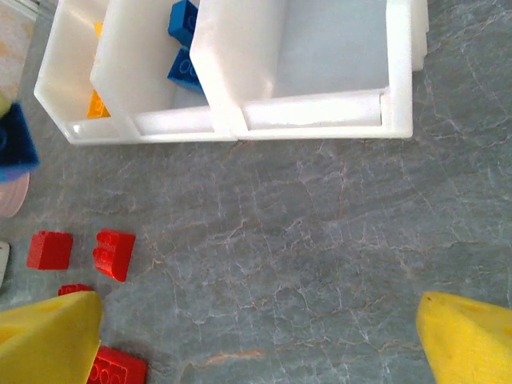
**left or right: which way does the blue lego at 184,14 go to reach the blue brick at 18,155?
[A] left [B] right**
A

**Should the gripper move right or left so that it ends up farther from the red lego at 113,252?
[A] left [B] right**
B

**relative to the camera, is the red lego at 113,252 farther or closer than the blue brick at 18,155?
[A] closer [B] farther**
B

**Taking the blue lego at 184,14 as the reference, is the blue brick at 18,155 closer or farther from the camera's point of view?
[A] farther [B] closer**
B

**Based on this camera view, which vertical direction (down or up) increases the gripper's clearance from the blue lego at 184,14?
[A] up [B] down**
B

